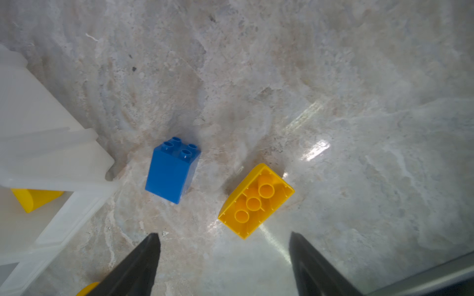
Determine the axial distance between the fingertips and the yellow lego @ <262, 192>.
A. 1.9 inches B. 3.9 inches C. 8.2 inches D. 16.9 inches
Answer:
A
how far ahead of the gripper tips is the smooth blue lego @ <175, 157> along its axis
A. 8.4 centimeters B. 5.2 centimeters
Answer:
B
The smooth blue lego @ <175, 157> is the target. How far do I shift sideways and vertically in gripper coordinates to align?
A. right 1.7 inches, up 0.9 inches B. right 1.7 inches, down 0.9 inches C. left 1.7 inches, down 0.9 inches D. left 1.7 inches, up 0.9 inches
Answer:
D
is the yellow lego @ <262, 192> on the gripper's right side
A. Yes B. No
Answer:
A
